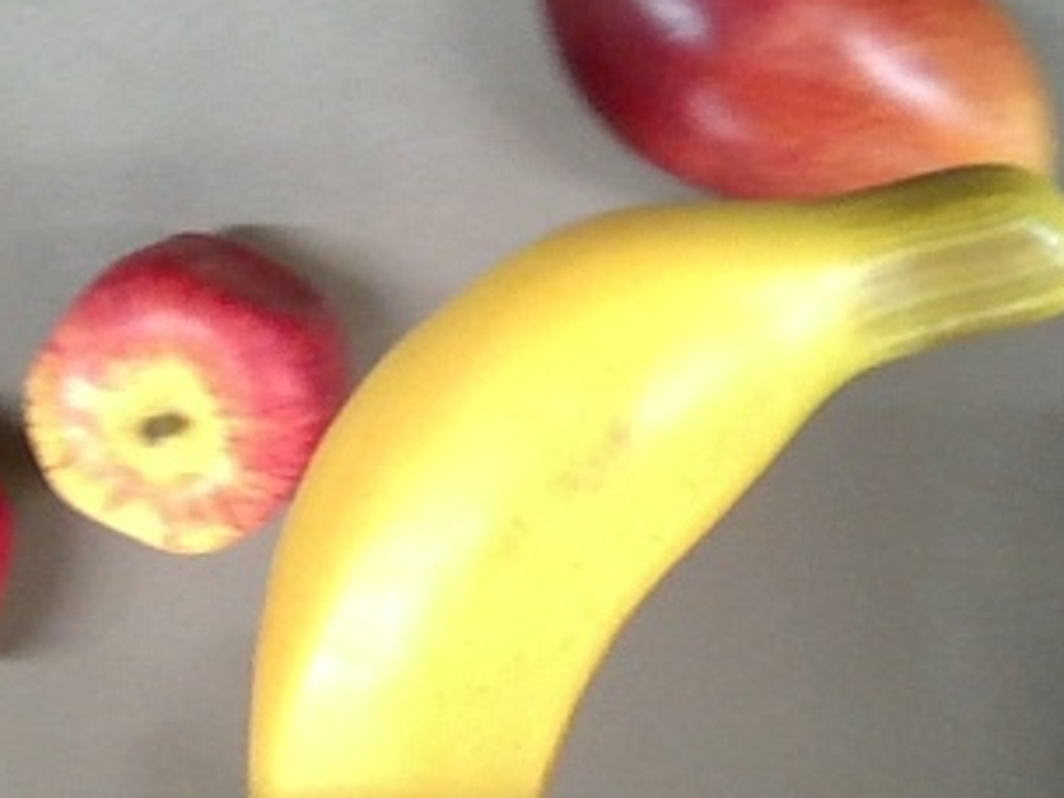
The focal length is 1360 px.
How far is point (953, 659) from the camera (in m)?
0.359
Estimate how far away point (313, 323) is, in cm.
30.1
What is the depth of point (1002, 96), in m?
0.274
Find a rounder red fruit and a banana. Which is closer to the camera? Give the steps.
Rounder red fruit: pixel (187, 383), depth: about 28.6 cm
Banana: pixel (544, 446), depth: about 13.0 cm
Compare the depths: 13.0 < 28.6
Closer to the camera: banana
